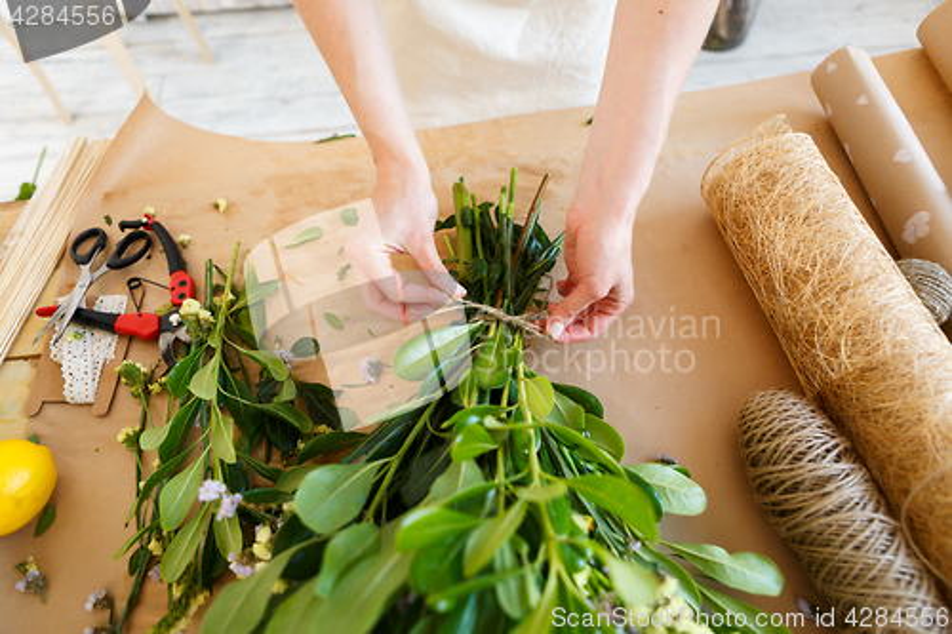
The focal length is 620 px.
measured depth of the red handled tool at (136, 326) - 22.2 inches.
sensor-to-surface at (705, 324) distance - 23.9 inches.
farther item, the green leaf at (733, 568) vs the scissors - The scissors.
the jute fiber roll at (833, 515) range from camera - 17.8 inches.
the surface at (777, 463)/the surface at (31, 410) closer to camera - The surface at (777, 463).
